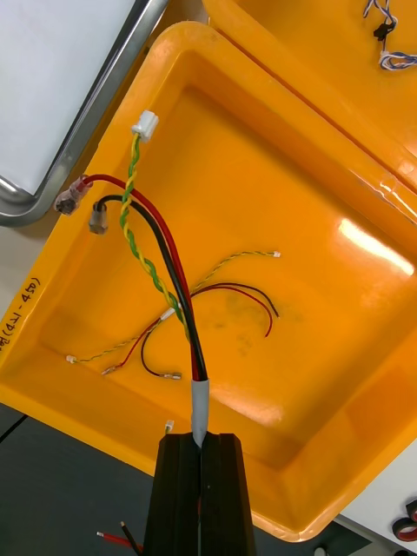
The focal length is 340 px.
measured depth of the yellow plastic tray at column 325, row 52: 26 centimeters
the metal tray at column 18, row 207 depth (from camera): 28 centimeters
